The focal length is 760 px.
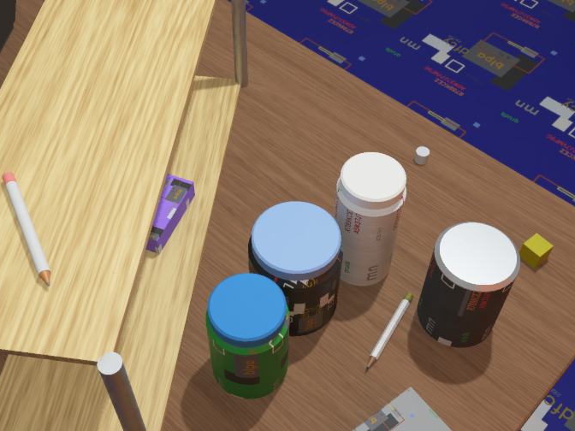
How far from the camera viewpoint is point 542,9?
2291mm

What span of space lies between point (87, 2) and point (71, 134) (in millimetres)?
172

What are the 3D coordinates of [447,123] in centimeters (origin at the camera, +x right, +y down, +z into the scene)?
(41.6, -23.9, 200.2)

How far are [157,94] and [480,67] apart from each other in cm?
165.2

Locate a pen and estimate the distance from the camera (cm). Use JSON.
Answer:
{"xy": [26, 227], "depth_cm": 54.4}

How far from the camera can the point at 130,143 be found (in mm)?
608

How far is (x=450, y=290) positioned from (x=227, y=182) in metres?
0.302

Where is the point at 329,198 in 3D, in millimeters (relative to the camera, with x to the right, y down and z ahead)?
(47, -18, 850)

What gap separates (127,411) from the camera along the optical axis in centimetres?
53.3

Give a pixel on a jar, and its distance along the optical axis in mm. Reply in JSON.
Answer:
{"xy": [299, 261], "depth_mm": 662}

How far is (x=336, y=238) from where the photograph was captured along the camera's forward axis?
2.224ft

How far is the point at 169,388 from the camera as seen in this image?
0.702m

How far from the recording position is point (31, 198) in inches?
22.51

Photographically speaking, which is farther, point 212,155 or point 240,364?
point 212,155

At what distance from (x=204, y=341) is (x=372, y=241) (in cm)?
19.0

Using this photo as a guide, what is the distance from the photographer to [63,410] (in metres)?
0.687

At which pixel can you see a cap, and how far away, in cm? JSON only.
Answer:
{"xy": [422, 155], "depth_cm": 87.2}

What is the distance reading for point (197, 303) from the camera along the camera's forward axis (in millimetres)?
766

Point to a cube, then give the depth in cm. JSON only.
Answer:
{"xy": [536, 250], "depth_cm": 78.5}

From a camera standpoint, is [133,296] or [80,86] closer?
[80,86]
